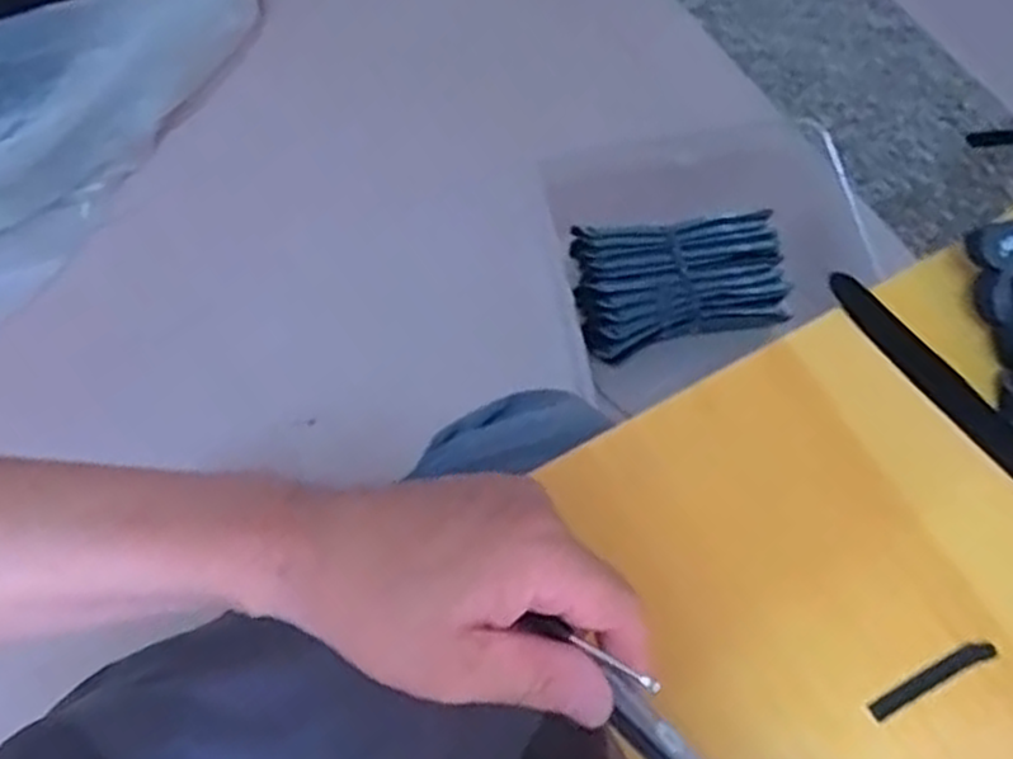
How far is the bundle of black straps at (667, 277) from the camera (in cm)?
96.4
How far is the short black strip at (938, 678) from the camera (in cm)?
39.4
